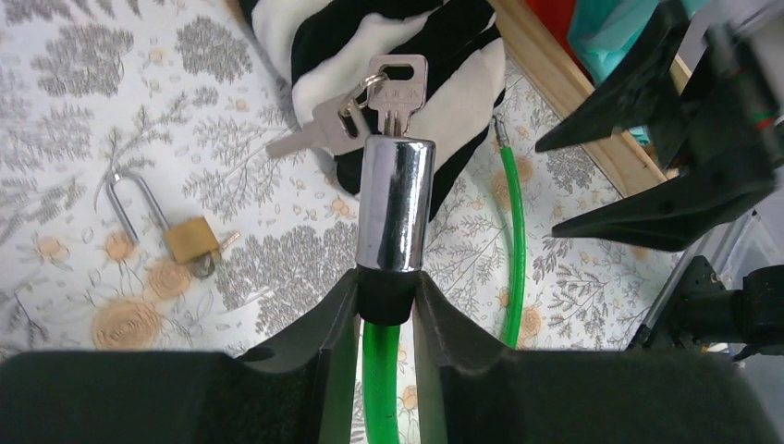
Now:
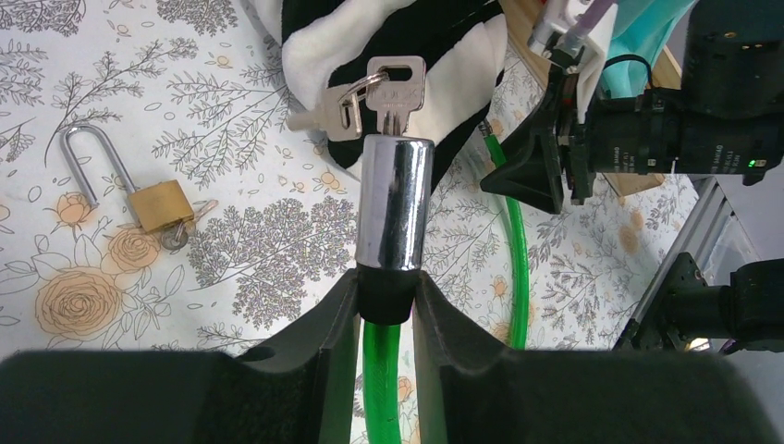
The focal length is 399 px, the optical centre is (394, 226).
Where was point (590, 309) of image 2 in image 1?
[598, 316]
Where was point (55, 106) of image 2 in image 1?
[102, 159]
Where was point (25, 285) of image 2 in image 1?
[83, 314]
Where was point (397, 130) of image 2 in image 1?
moved
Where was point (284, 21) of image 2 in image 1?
[293, 64]
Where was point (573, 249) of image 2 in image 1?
[580, 258]
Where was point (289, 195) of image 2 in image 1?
[303, 223]
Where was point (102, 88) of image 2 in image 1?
[139, 139]
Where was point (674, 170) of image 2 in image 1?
moved
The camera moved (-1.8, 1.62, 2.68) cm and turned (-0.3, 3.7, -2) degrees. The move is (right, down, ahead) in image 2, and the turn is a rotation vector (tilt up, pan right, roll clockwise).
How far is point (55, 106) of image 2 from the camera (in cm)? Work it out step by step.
Same point in image 1: (102, 159)
Lens distortion: small
Corrected for the turn = (102, 159) rotated by (0.3, -3.7, 2) degrees = (63, 142)
Disparity in y = 142 − 106 = 36 px
Pixels from centre = 142 − 226 = -84 px
Depth = (focal length × move down − pixels from centre × move ahead) ÷ disparity = (399 × 1.62 − (-84) × 2.68) ÷ 36 = (646.38 − (-225.12)) ÷ 36 = 871.5 ÷ 36 = 24.2 cm
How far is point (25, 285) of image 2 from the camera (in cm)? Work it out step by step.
Same point in image 1: (83, 314)
Lens distortion: small
Corrected for the turn = (83, 314) rotated by (0.3, -3.7, 2) degrees = (37, 305)
Disparity in y = 305 − 285 = 20 px
Pixels from centre = 305 − 226 = 79 px
Depth = (focal length × move down − pixels from centre × move ahead) ÷ disparity = (399 × 1.62 − 79 × 2.68) ÷ 20 = (646.38 − 211.72) ÷ 20 = 434.66 ÷ 20 = 21.7 cm
